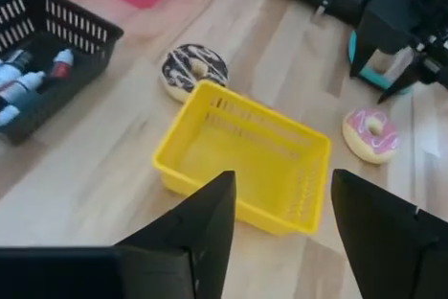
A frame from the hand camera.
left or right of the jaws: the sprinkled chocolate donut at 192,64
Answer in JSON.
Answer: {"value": "left"}
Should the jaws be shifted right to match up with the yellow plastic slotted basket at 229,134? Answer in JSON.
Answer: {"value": false}
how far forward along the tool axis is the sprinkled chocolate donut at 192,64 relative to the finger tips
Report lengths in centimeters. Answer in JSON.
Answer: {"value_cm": 28.3}
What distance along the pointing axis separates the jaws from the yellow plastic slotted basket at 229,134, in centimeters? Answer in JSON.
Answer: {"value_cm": 23.9}
